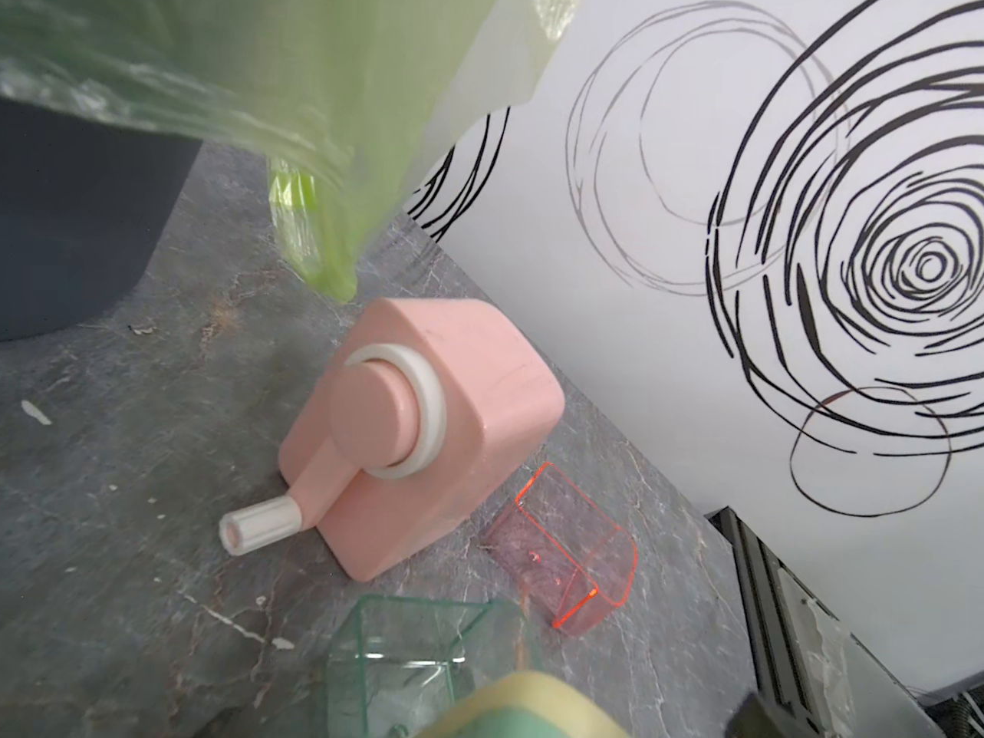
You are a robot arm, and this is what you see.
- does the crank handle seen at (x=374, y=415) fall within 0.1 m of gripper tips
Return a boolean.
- True
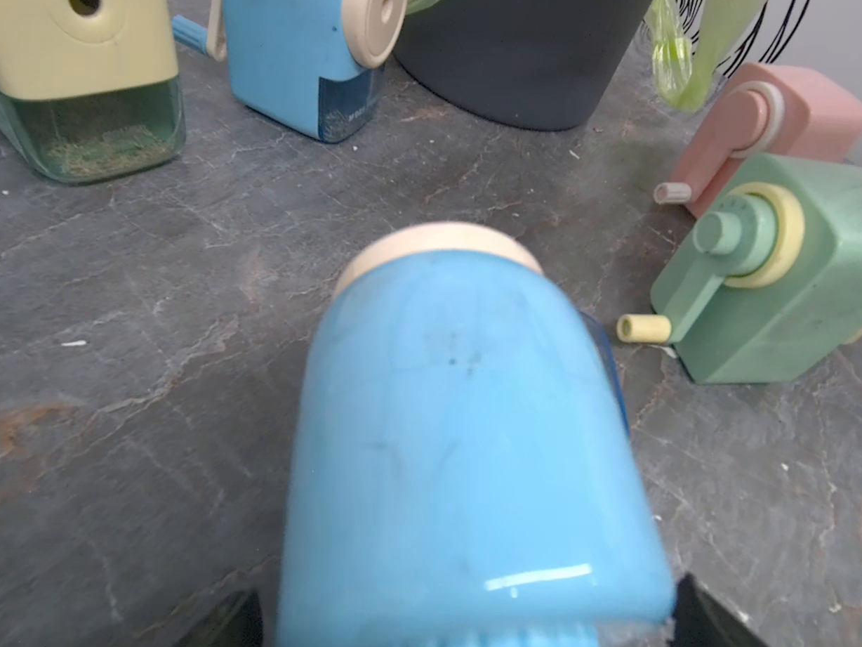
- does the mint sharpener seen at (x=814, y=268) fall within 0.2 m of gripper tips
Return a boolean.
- True
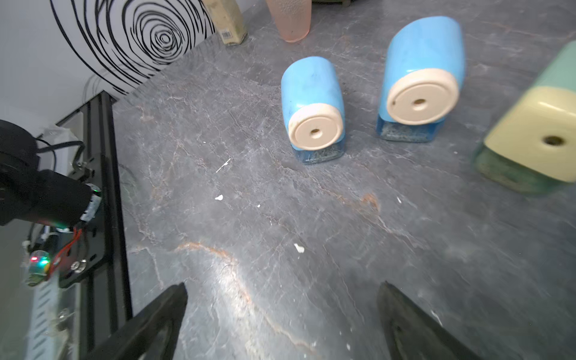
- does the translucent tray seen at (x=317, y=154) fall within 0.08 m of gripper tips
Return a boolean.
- False
